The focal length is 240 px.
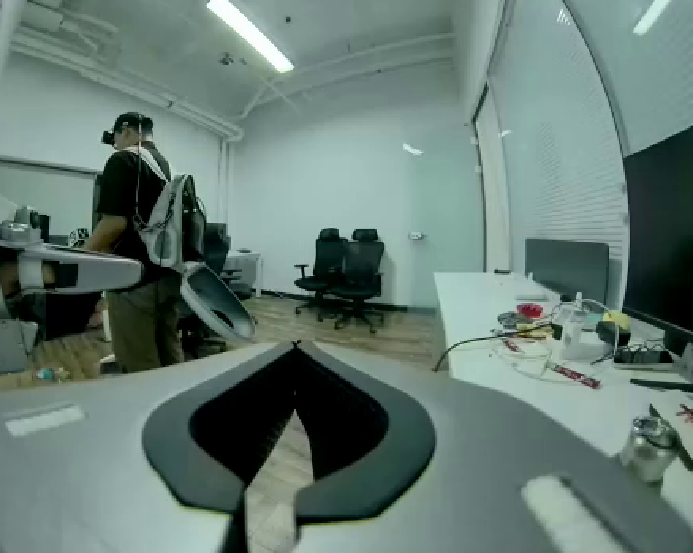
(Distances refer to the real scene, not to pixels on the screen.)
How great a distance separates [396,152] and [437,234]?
3.615ft

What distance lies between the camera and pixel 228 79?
2.296 meters

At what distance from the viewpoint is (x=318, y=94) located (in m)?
2.786

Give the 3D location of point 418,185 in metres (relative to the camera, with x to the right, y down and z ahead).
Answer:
(0.876, -1.034, 2.672)

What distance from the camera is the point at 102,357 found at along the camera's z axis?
55.64 inches

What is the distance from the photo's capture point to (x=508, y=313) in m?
0.777

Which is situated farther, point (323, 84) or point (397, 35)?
point (323, 84)

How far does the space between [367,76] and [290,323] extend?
333.3 centimetres

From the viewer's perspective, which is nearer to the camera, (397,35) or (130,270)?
(130,270)

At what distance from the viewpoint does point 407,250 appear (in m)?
2.883

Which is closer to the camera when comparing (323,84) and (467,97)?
(467,97)

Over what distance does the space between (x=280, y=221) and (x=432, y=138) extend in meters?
2.338

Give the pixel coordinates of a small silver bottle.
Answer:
[649, 443]

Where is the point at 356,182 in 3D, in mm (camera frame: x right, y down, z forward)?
(158, -1188, 2897)

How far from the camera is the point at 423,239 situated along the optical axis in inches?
109.74

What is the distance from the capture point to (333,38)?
1.999m

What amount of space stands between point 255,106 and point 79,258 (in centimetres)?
432.1

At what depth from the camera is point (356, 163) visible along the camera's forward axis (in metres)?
2.848
